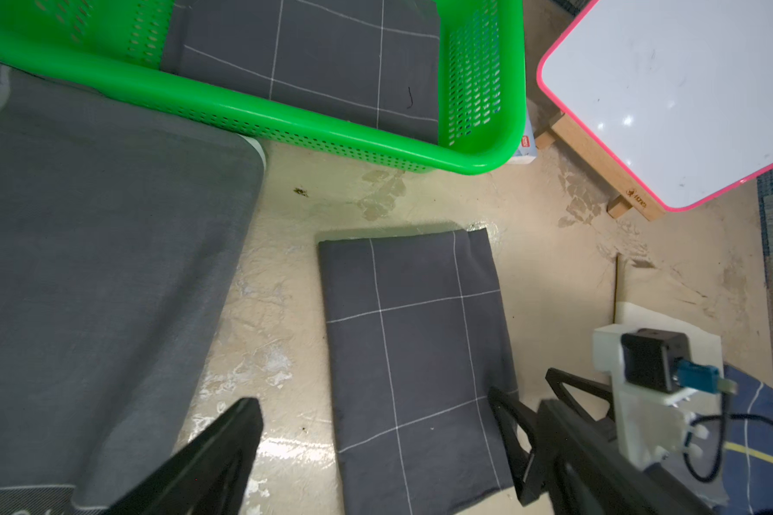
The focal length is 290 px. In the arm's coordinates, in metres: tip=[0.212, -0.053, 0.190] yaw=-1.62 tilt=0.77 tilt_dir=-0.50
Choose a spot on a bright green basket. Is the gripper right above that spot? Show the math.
Bright green basket: at (314, 127)
Going straight down, the gripper lands at: (328, 352)
Gap right in the picture ≈ -0.028 m
Gap up in the picture ≈ 0.141 m
Picture right, in the arm's axes = (cos(yaw), sin(yaw)) = (cos(-1.62), sin(-1.62)) = (-0.049, -0.999)
Picture up, in the arm's axes = (-sin(yaw), cos(yaw)) = (0.999, -0.049)
Move = gap right · picture right + gap up · picture up = -0.028 · (-0.049, -0.999) + 0.141 · (0.999, -0.049) = (0.142, 0.021) m
Target = tip + move = (0.212, -0.053) + (0.142, 0.021) = (0.354, -0.032) m
Distance to move = √(0.142² + 0.021²) = 0.144 m
Lined up (within 0.02 m)? 0.144 ≥ 0.02, so no
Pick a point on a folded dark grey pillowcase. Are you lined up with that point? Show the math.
Folded dark grey pillowcase: at (417, 356)
Going straight down, the gripper lands at: (328, 352)
Gap right in the picture ≈ 0.080 m
Gap up in the picture ≈ -0.006 m
Picture right, in the arm's axes = (cos(yaw), sin(yaw)) = (cos(-1.62), sin(-1.62)) = (-0.049, -0.999)
Picture up, in the arm's axes = (-sin(yaw), cos(yaw)) = (0.999, -0.049)
Move = gap right · picture right + gap up · picture up = 0.080 · (-0.049, -0.999) + (-0.006) · (0.999, -0.049) = (-0.010, -0.080) m
Target = tip + move = (0.212, -0.053) + (-0.010, -0.080) = (0.202, -0.133) m
Distance to move = √((-0.010)² + (-0.080)²) = 0.081 m
Lined up (within 0.02 m)? 0.081 ≥ 0.02, so no
